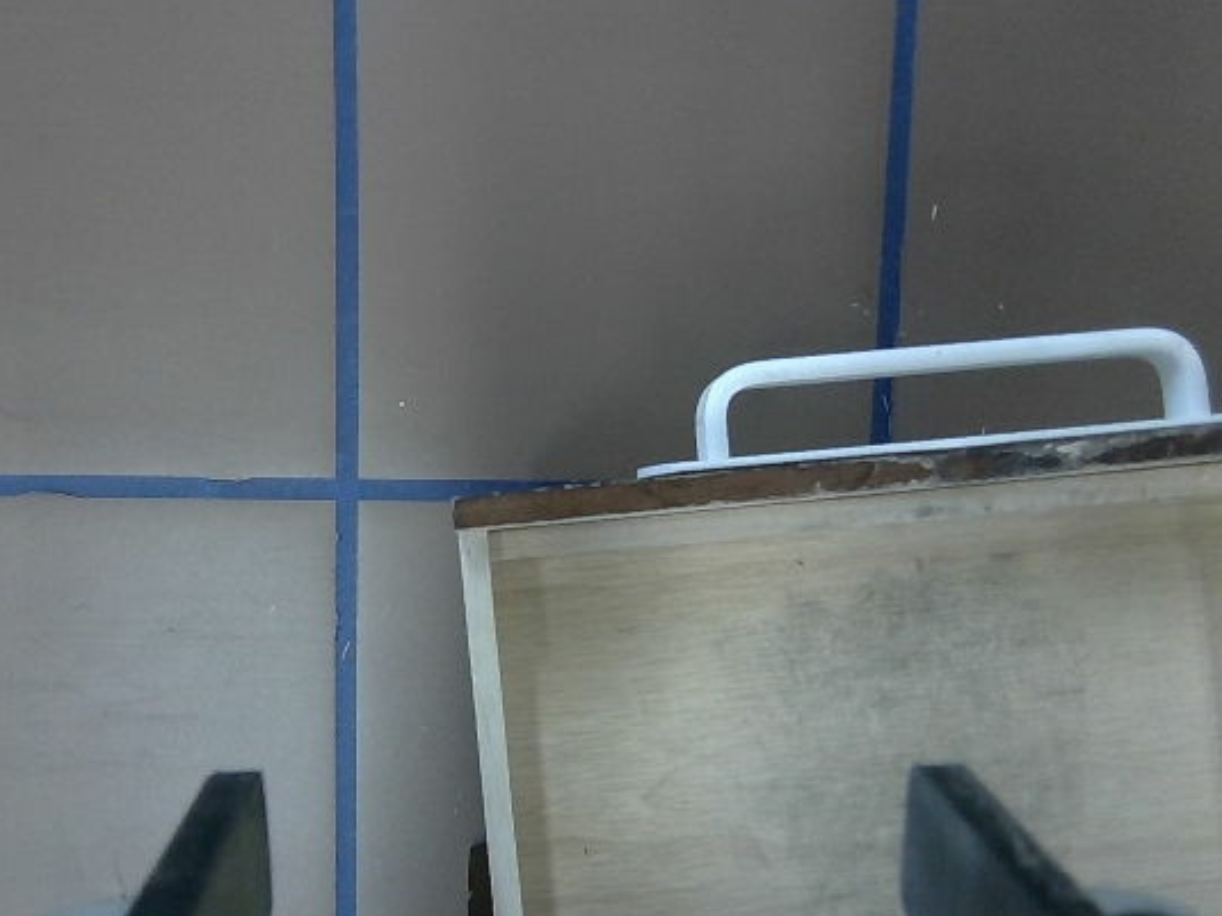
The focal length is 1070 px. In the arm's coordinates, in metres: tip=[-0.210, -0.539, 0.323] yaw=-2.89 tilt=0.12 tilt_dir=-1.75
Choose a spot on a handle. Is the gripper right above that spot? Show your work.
Handle: pixel (1163, 348)
Going straight down, the gripper lands at: (526, 573)
Error right in the image ≈ 0.205 m
Error up in the image ≈ 0.073 m
Image right, in the arm's axes = (cos(yaw), sin(yaw)) = (cos(-2.89), sin(-2.89)) = (-0.969, -0.249)
Image up, in the arm's axes = (-sin(yaw), cos(yaw)) = (0.249, -0.969)
Move = error right × image right + error up × image up = 0.205 × (-0.969, -0.249) + 0.073 × (0.249, -0.969) = (-0.180, -0.122) m
New position = tip + move = (-0.210, -0.539) + (-0.180, -0.122) = (-0.390, -0.661) m
Length of the move = √((-0.180)² + (-0.122)²) = 0.217 m
Lined up (within 0.02 m)? 0.217 ≥ 0.02, so no
